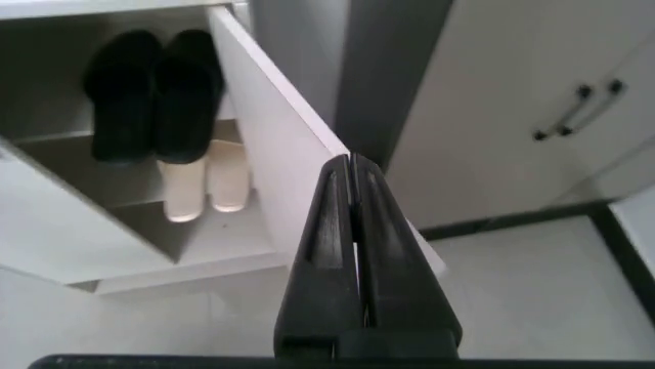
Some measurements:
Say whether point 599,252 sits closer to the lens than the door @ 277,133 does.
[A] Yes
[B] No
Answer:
[B]
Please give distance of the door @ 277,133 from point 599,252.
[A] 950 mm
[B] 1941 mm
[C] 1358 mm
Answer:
[C]
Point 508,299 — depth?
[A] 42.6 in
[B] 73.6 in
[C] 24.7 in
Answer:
[A]
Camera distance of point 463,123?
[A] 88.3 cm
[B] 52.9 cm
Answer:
[B]
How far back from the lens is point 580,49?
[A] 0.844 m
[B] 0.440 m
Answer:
[B]
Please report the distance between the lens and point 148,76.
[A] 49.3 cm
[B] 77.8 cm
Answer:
[A]
